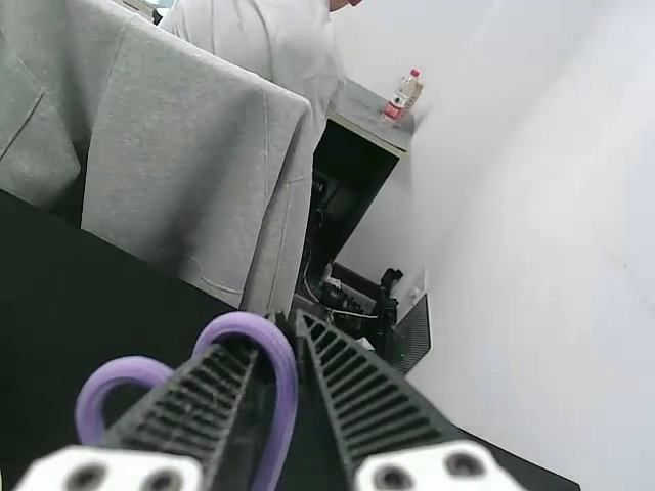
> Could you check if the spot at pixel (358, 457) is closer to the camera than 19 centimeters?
yep
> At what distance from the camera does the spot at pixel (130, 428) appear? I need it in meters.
0.083 meters
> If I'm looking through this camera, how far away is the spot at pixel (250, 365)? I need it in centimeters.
10.7 centimeters
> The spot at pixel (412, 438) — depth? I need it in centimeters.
8.4 centimeters
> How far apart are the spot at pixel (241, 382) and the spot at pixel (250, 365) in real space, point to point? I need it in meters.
0.006 meters
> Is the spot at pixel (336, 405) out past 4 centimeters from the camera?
yep
